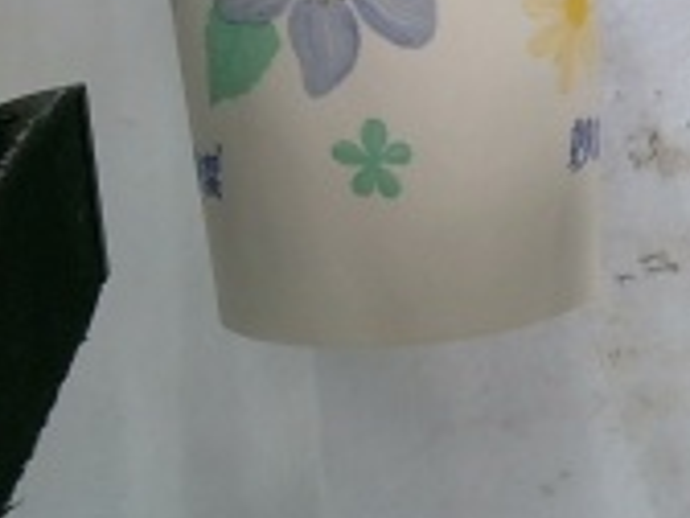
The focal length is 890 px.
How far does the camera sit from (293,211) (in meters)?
0.107

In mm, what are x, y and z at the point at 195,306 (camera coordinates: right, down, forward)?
(-33, 10, 195)

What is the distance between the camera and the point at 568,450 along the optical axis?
0.621 feet

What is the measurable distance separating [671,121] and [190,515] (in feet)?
0.496

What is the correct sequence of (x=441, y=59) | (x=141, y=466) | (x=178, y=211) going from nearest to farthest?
1. (x=441, y=59)
2. (x=141, y=466)
3. (x=178, y=211)

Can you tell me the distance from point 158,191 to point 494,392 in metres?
0.088

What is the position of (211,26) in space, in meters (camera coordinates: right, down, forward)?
(-0.016, -0.028, 0.105)

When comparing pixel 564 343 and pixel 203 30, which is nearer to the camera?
pixel 203 30

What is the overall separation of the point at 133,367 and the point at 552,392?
0.089 meters

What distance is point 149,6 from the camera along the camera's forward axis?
227 millimetres

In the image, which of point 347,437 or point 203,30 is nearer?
point 203,30

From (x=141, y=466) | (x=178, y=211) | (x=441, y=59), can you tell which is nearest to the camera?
(x=441, y=59)

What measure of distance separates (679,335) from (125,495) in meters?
0.124

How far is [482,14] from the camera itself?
0.327ft

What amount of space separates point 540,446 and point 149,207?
100 mm

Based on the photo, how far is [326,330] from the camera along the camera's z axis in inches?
4.32

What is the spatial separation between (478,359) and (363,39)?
0.116m

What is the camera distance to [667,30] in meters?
0.241

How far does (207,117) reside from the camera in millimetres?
110

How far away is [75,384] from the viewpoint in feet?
0.608

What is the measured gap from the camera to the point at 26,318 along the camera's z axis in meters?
0.087

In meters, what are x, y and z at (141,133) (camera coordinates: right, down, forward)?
(-0.049, -0.030, 0.211)
